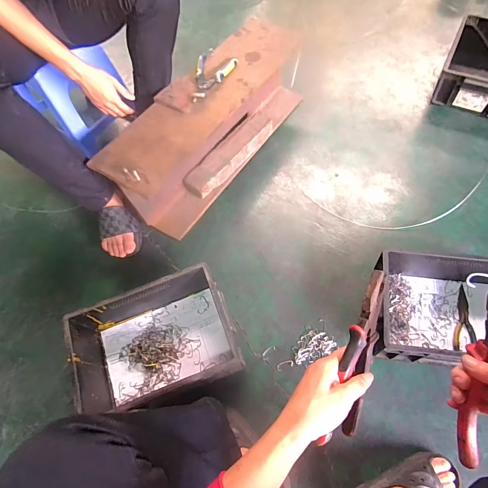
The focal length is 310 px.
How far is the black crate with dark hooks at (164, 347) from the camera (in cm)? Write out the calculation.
Edge pixels: (73, 378), (231, 318)
Actual size ≈ 38.9 cm
Size in the image = √((231 - 73)² + (378 - 318)²) = 169 px
Depth = focal length × actual size / size in the image = 310 × 38.9 / 169 = 71.4 cm
